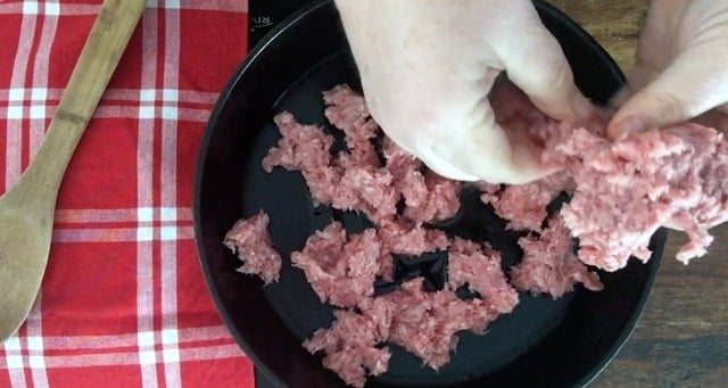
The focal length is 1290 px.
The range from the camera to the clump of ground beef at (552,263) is 76.9 cm.
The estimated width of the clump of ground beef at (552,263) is 5.7 cm.
